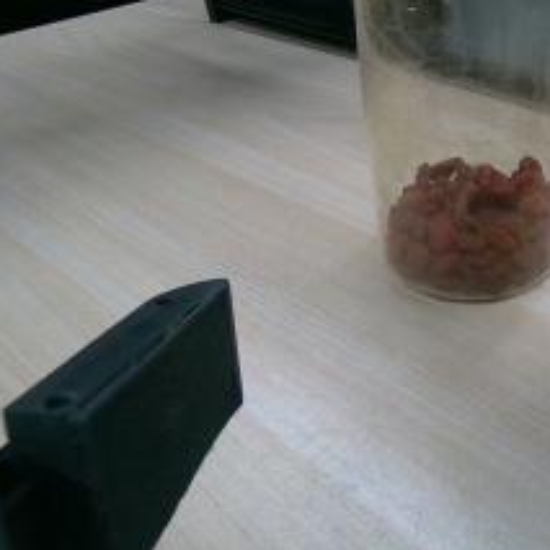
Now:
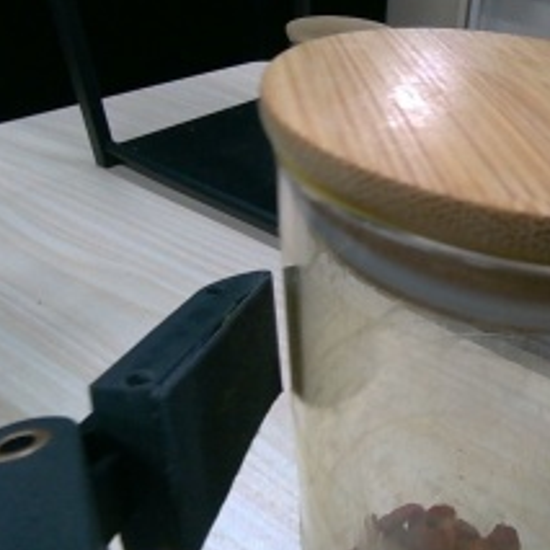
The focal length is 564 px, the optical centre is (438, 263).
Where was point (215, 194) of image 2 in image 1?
[306, 25]
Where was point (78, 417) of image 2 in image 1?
[209, 148]
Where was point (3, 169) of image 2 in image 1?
[141, 28]
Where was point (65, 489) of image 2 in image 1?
on the gripper
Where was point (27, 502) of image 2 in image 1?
on the gripper
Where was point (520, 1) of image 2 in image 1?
out of view
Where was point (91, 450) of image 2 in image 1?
on the gripper
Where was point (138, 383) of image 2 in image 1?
on the gripper
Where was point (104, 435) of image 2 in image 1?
on the gripper
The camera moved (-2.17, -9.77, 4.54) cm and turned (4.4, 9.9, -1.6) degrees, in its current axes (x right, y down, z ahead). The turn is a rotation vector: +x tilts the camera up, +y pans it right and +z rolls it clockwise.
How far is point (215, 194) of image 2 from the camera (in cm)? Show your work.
Match in image 1: (306, 25)
Lens distortion: small
With the camera's turn undone = (306, 25) rotated by (-4.4, -9.9, 1.6) degrees = (210, 58)
Disparity in y = 58 - 194 = -136 px
Pixels from centre = 58 - 263 = -205 px
Depth = (focal length · move down - pixels from centre · move ahead) / disparity = (564 · (-9.77) - (-205) · 4.54) / (-136) = (-5510.28 - (-930.7)) / (-136) = -4579.58 / (-136) = 33.7 cm
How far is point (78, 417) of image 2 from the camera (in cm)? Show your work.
Match in image 1: (209, 148)
Lens distortion: small
With the camera's turn undone = (209, 148) rotated by (-4.4, -9.9, 1.6) degrees = (93, 176)
Disparity in y = 176 - 417 = -241 px
Pixels from centre = 176 - 263 = -87 px
Depth = (focal length · move down - pixels from centre · move ahead) / disparity = (564 · (-9.77) - (-87) · 4.54) / (-241) = (-5510.28 - (-394.98)) / (-241) = -5115.3 / (-241) = 21.2 cm
